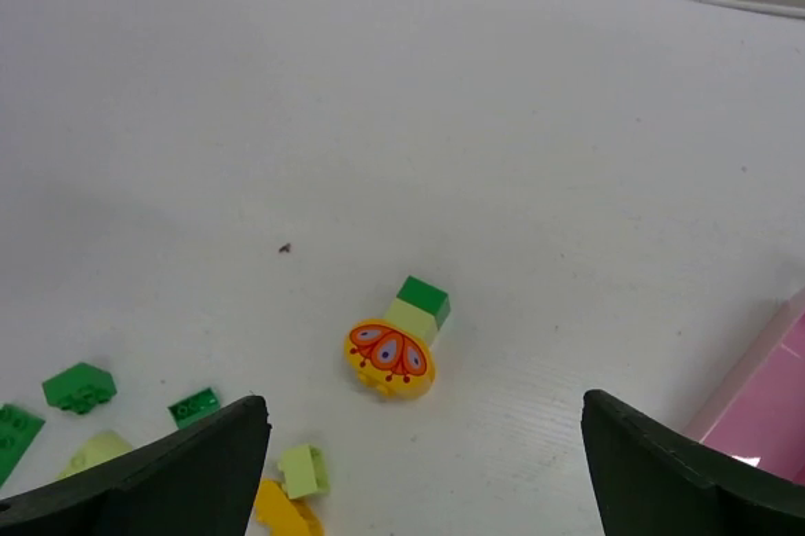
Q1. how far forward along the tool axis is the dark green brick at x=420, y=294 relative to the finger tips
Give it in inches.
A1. 7.2 in

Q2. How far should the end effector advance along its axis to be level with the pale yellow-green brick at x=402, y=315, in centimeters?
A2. 17.0 cm

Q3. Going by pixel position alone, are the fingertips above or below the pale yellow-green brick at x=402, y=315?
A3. Below

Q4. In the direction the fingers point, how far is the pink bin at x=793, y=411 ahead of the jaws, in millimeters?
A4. 109 mm

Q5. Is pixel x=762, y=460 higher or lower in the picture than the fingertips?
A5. Lower

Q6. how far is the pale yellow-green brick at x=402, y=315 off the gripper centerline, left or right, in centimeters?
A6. Left: 2.2 cm

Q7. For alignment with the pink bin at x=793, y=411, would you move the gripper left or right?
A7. Right

